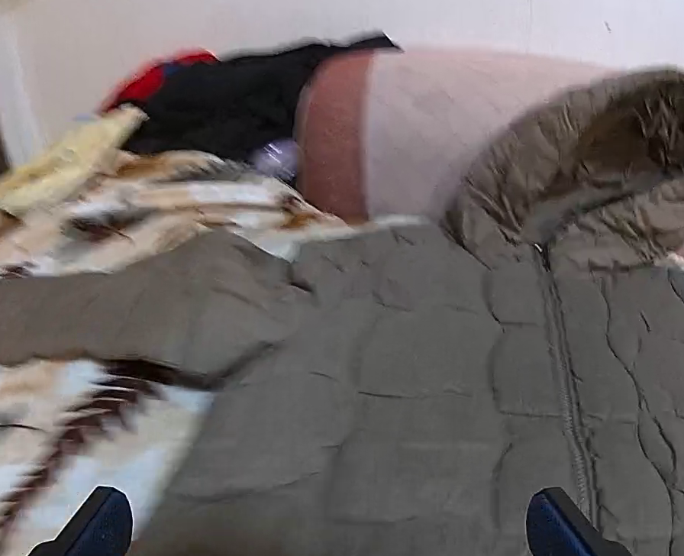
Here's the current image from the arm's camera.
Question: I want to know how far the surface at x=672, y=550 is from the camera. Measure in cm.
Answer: Approx. 19 cm.

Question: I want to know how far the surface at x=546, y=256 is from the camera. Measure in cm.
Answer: Approx. 46 cm.

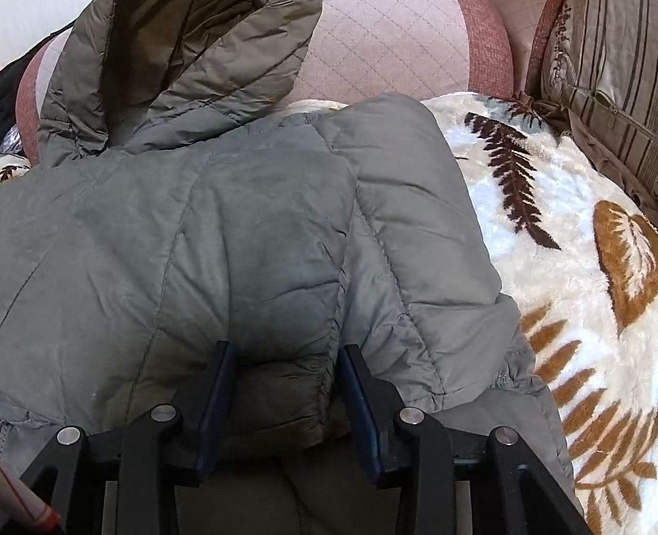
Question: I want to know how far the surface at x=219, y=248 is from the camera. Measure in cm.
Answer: Approx. 11 cm.

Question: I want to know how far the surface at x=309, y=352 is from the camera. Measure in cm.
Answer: Approx. 10 cm.

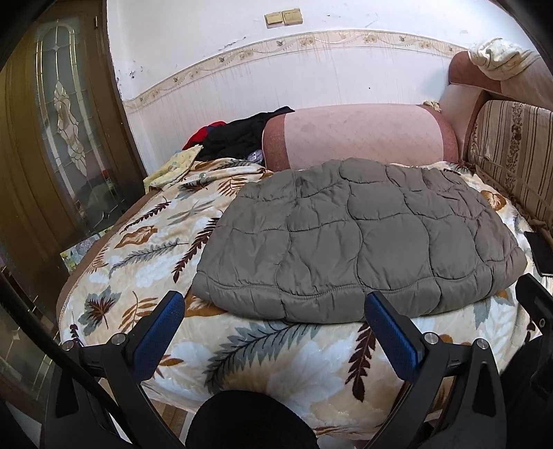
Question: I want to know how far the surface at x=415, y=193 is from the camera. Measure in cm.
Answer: Approx. 30 cm.

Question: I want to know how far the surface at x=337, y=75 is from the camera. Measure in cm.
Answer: Approx. 77 cm.

